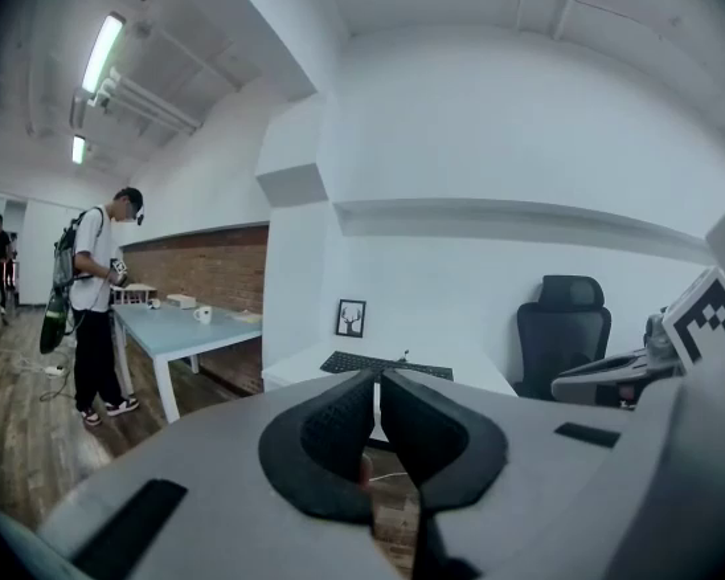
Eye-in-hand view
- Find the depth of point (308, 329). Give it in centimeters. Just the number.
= 101.1
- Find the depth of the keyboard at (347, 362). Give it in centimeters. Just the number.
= 70.0
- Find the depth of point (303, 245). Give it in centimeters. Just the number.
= 101.5
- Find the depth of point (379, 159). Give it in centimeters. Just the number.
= 89.5
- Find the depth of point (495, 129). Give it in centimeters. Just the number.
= 69.2
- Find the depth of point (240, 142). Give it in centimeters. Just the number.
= 129.4
